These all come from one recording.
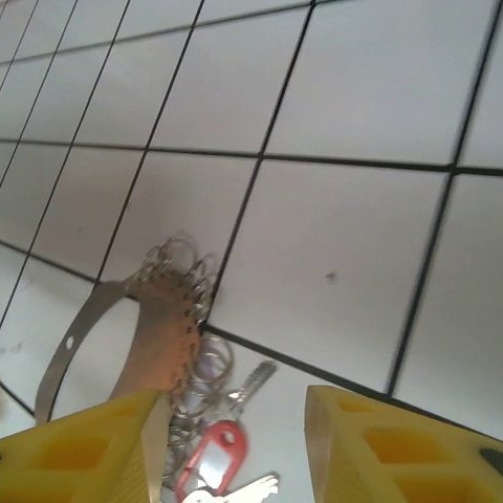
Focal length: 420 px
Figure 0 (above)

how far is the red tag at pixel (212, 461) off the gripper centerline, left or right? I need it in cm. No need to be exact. left by 1 cm
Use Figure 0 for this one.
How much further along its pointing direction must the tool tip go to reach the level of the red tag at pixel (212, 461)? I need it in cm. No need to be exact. 7 cm
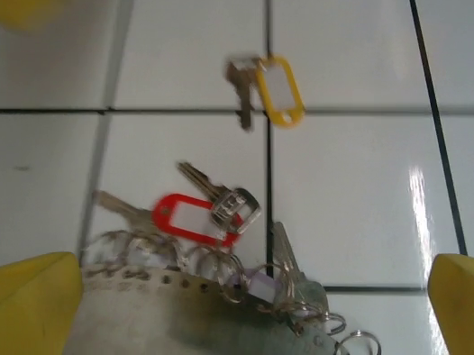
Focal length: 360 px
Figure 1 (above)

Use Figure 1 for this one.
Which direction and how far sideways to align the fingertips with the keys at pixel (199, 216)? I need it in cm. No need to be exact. left by 3 cm
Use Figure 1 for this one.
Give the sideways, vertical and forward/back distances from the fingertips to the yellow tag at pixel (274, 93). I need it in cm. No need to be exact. right by 1 cm, up by 0 cm and forward by 14 cm
